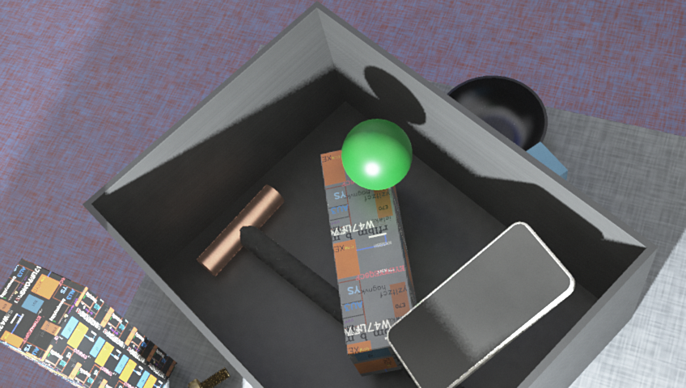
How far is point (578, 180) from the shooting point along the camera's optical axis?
0.891 metres

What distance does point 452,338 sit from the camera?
0.714m

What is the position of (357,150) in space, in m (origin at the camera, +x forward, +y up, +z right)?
(0.773, 0.039, 0.014)

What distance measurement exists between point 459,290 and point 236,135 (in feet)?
0.963

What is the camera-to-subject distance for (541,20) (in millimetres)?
1837

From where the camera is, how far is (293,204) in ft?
3.064

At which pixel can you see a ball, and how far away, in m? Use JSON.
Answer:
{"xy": [376, 154], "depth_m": 0.768}

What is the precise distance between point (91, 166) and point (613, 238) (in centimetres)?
140.0

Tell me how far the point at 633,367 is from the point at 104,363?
1.583ft

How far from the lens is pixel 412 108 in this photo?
838 millimetres

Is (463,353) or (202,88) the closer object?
(463,353)

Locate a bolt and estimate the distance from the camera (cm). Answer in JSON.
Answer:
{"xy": [211, 380], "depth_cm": 84.4}

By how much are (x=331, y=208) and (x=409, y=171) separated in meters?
0.140

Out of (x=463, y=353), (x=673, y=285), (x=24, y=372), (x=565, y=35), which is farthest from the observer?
(x=565, y=35)

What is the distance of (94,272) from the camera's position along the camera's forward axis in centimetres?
174.0

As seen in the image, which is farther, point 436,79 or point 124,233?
point 436,79

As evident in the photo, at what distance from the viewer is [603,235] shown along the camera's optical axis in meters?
0.713

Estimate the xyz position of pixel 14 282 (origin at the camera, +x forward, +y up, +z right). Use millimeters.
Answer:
(698, -73, -270)

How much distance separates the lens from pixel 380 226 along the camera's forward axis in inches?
31.57
